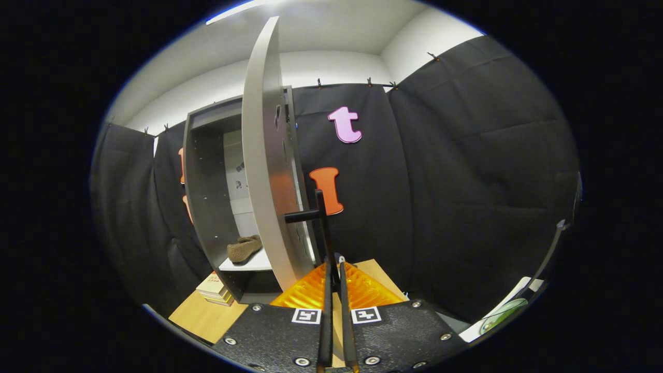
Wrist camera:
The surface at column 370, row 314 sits 6.1 cm from the camera.
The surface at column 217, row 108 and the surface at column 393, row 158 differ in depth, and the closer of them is the surface at column 217, row 108.
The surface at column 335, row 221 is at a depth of 89.6 cm.
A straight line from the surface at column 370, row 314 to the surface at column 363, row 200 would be 85.1 cm long.
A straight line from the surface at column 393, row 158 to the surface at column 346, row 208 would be 41.5 cm long.
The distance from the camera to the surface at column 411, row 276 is 100.5 cm.
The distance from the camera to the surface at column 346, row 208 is 89.7 cm.
